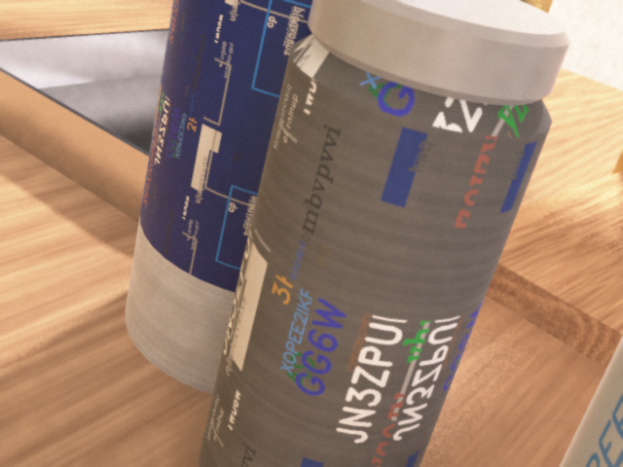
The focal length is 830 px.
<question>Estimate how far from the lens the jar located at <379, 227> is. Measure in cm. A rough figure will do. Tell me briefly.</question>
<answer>Depth: 17cm.</answer>
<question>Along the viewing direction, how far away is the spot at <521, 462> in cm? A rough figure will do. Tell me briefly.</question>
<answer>About 28cm from the camera.</answer>
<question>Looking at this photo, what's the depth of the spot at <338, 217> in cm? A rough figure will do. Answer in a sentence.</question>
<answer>That's 17cm.</answer>
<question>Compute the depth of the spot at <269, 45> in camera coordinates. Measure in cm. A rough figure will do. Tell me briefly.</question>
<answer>Around 22cm.</answer>
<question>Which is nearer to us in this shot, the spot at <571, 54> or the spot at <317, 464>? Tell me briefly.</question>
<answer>The spot at <317, 464>, I think.</answer>
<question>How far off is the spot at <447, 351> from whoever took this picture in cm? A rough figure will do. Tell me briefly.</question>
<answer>Looks like 20cm.</answer>
